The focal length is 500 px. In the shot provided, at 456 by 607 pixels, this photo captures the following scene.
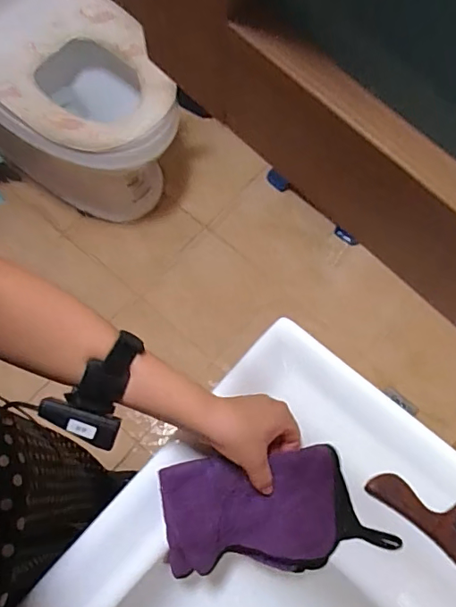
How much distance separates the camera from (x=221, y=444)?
427 mm

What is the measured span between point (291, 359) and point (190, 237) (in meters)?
1.071

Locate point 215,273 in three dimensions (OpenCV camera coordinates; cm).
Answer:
(-3.8, -8.0, 156.0)

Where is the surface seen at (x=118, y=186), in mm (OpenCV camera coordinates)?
(-320, -329, 1506)

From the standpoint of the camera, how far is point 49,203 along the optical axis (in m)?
1.547

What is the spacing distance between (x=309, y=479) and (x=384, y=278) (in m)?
1.060

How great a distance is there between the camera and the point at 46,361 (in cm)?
39.6

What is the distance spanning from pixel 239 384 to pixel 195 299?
3.334 ft

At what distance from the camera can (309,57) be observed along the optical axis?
201mm

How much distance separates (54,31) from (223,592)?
125.9cm

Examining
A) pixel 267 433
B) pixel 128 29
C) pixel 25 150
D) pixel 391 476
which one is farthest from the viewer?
pixel 25 150

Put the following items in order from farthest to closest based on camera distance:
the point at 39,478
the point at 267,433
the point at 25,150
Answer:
the point at 25,150, the point at 39,478, the point at 267,433

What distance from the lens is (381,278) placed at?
1.443 metres

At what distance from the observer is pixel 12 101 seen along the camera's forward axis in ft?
3.850

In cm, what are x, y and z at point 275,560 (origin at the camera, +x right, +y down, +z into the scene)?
(5.1, 27.8, 50.9)

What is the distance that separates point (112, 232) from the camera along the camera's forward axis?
1563mm

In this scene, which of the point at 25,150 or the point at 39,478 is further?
the point at 25,150

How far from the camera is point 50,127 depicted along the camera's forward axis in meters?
1.167

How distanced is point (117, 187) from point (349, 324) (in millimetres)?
782

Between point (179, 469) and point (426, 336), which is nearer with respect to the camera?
point (179, 469)

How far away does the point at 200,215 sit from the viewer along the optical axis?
5.163 feet

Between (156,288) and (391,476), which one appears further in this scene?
(156,288)

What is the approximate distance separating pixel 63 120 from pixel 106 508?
3.063 ft
